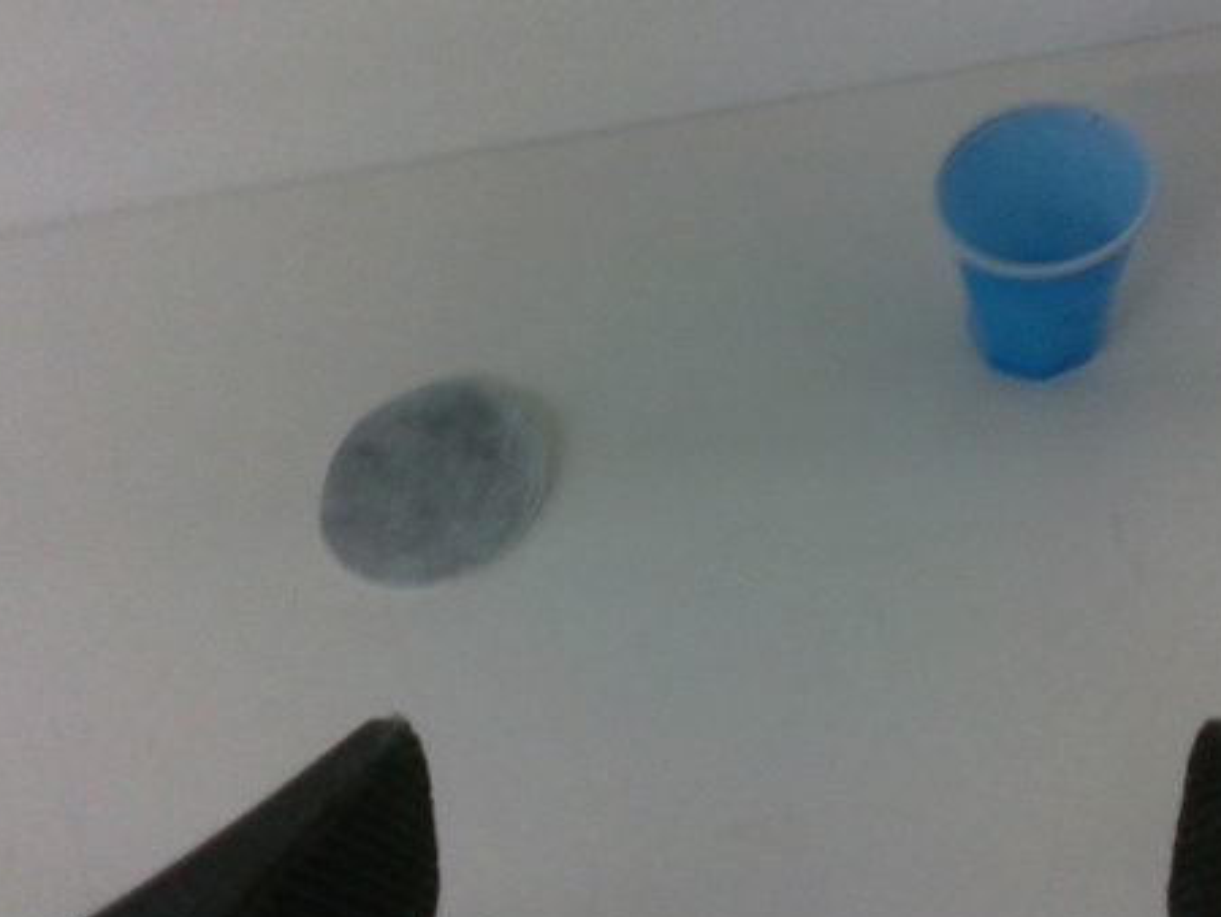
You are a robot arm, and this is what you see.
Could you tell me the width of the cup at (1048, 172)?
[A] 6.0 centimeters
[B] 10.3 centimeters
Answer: [A]
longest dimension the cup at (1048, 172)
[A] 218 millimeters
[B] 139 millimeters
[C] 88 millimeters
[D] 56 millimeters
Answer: [C]
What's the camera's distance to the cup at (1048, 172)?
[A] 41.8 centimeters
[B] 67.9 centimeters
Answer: [A]
